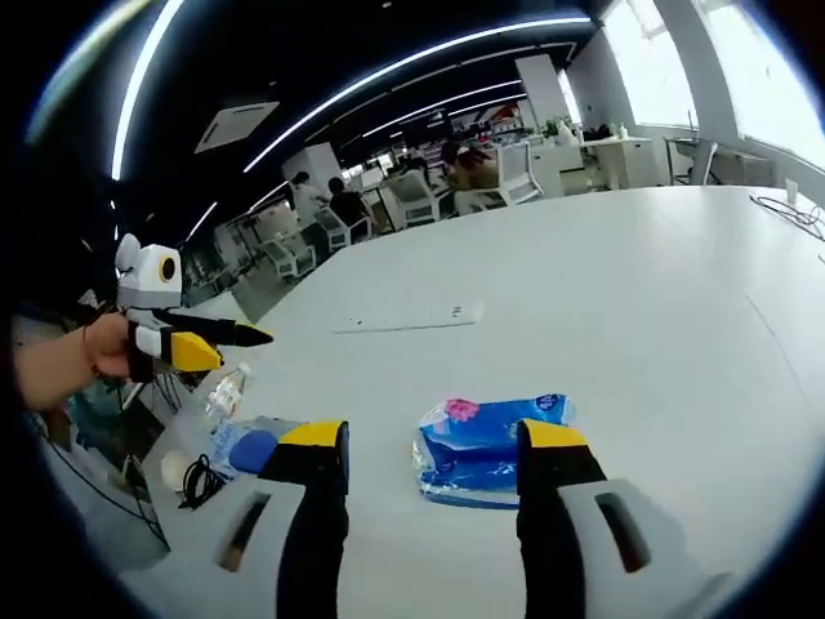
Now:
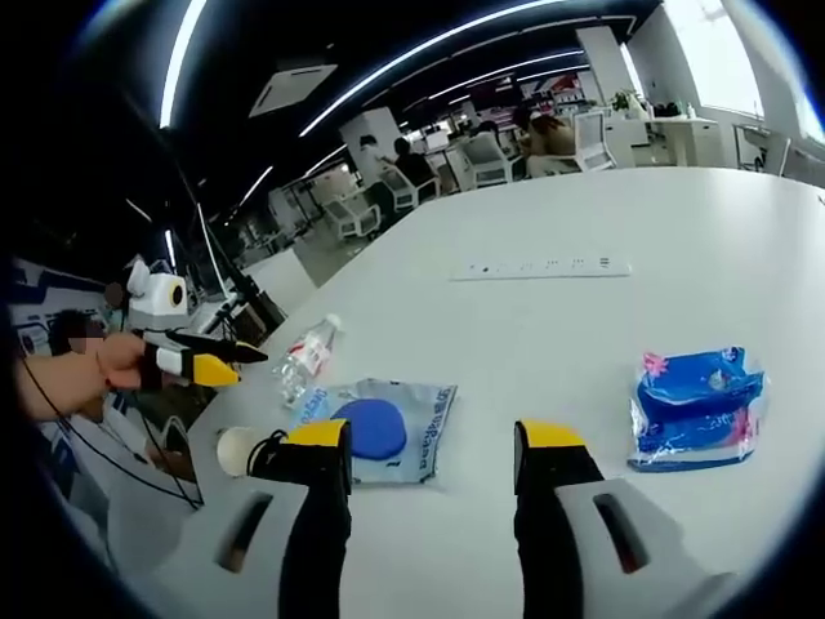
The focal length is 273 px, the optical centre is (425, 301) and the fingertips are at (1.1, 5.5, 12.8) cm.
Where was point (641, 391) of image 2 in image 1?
[425, 435]
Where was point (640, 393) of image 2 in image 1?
[425, 437]
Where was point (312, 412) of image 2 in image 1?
[225, 440]
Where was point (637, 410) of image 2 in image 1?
[417, 451]
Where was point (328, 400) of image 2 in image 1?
[235, 431]
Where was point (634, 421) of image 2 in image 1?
[414, 459]
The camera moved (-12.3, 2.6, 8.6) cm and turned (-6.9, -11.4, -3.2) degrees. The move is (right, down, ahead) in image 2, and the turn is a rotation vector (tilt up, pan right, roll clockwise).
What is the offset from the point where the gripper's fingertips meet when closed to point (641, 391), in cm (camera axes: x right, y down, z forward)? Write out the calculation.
In image 1: (425, 435)
Lens distortion: too large to triangulate
Depth: about 14.9 cm
Right of the camera: about 16.2 cm
Down from the camera: about 6.8 cm
Offset = (right, down, depth) - fingertips = (16.2, 6.8, 14.9) - (1.1, 5.5, 12.8) = (15.1, 1.3, 2.1) cm
Would the fingertips close on that exact spot? no
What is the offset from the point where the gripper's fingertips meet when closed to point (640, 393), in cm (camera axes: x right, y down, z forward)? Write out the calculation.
In image 1: (425, 437)
Lens distortion: too large to triangulate
Depth: about 14.9 cm
Right of the camera: about 16.1 cm
Down from the camera: about 7.0 cm
Offset = (right, down, depth) - fingertips = (16.1, 7.0, 14.9) - (1.1, 5.5, 12.8) = (15.0, 1.5, 2.1) cm
Would the fingertips close on that exact spot? no
